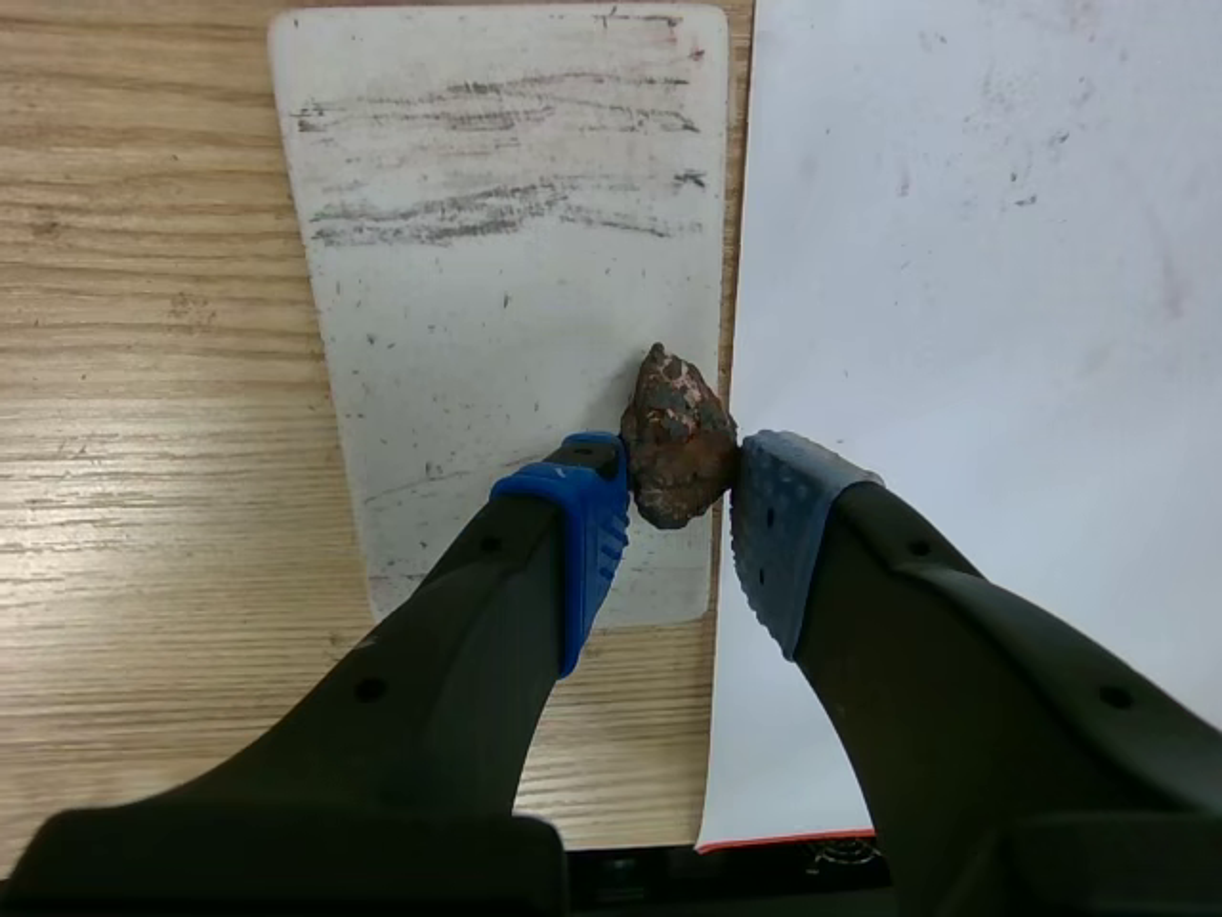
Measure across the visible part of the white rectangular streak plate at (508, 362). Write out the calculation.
Real span: about 5.9 cm
Opposite edges: (320, 315), (720, 301)
Span in pixels = sqrt((720 - 320)^2 + (315 - 301)^2) = 400 px
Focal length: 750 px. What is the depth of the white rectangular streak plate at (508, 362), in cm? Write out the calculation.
Distance from the camera = focal length * real span / span in pixels = 750 * 5.9 / 400 = 11.1 cm
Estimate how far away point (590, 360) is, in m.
0.11
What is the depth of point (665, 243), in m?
0.11
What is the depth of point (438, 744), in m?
0.07
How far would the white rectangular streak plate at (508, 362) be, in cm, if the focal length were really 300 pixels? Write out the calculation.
Distance from the camera = focal length * real span / span in pixels = 300 * 5.9 / 400 = 4.4 cm
